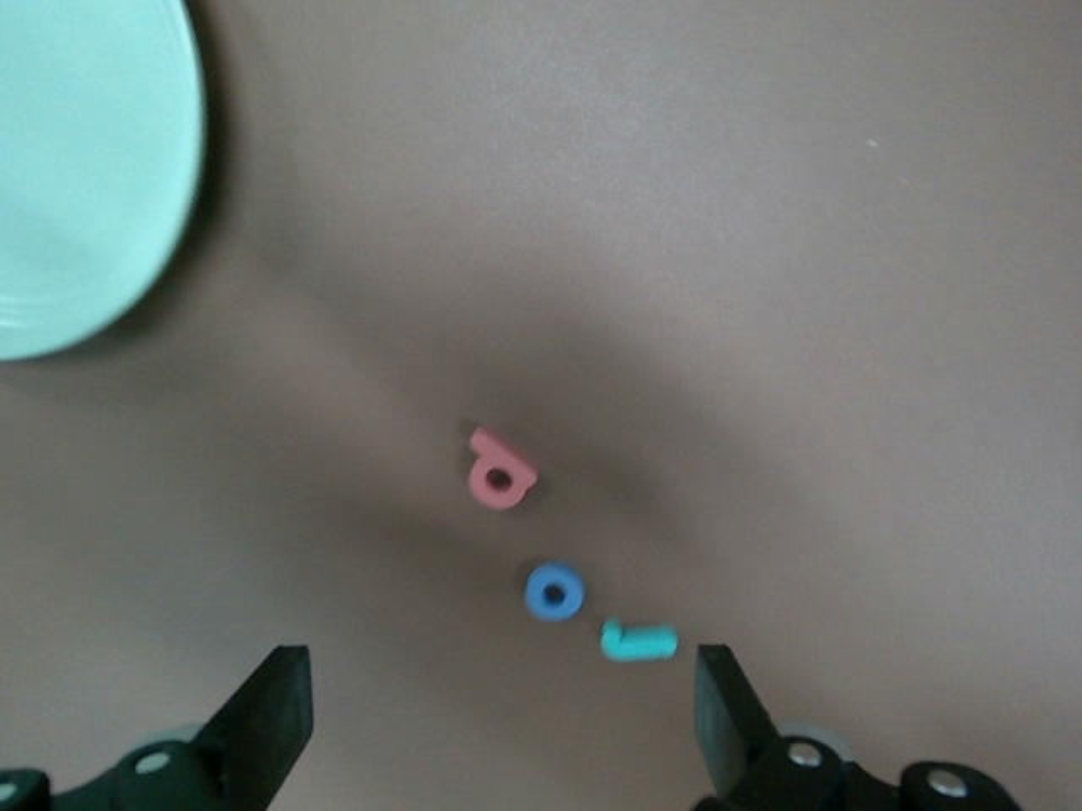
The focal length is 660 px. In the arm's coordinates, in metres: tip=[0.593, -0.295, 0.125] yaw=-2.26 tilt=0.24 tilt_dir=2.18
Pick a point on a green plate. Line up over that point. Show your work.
Green plate: pixel (103, 105)
Going straight down, the gripper lands at: (539, 467)
Gap right in the picture ≈ -0.162 m
Gap up in the picture ≈ 0.148 m
Picture right, in the arm's axes = (cos(yaw), sin(yaw)) = (cos(-2.26), sin(-2.26)) = (-0.636, -0.772)
Picture up, in the arm's axes = (-sin(yaw), cos(yaw)) = (0.772, -0.636)
Move = gap right × picture right + gap up × picture up = -0.162 × (-0.636, -0.772) + 0.148 × (0.772, -0.636) = (0.217, 0.031) m
New position = tip + move = (0.593, -0.295) + (0.217, 0.031) = (0.810, -0.264) m
Distance to move = √(0.217² + 0.031²) = 0.219 m
Lined up before the move (within 0.02 m)? 0.219 ≥ 0.02, so no
